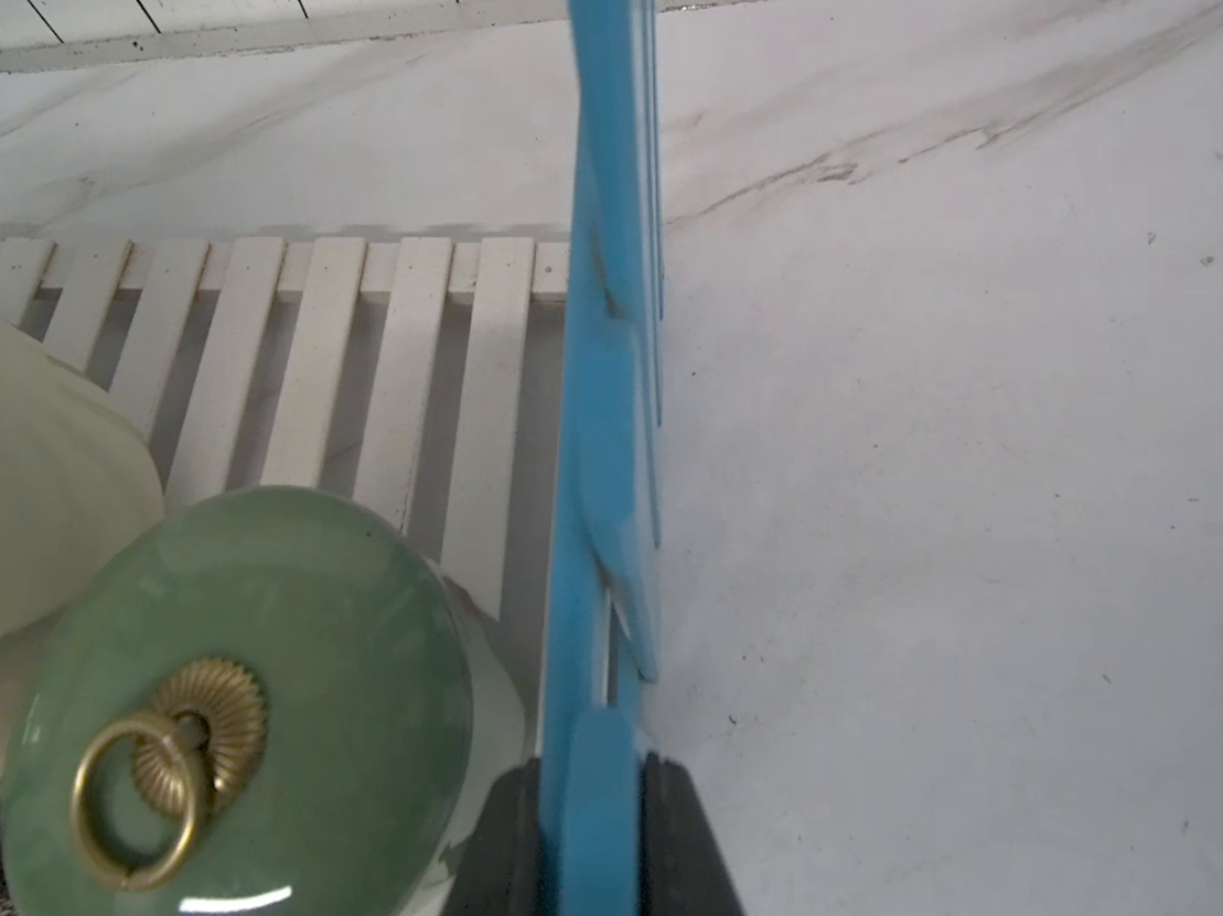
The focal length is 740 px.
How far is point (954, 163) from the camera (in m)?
0.28
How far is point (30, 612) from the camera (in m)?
0.16
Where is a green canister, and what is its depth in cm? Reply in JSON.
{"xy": [304, 642], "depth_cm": 12.1}
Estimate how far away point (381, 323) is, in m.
0.27
